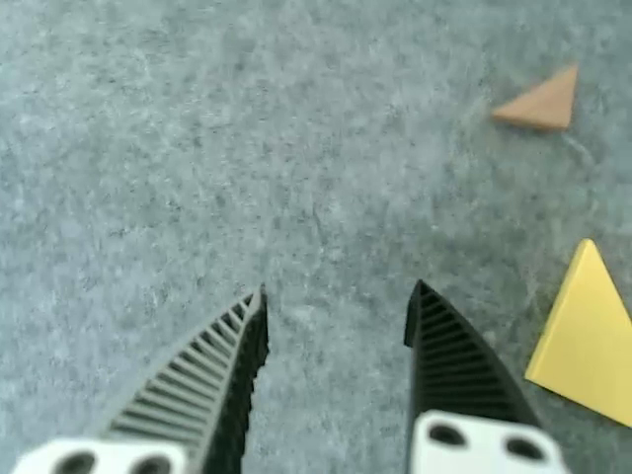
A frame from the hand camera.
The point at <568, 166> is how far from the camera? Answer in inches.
8

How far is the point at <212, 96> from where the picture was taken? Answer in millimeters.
218

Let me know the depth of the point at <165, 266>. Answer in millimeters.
212

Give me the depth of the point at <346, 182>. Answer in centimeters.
20

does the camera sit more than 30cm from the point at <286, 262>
No

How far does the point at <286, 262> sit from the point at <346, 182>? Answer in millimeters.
46

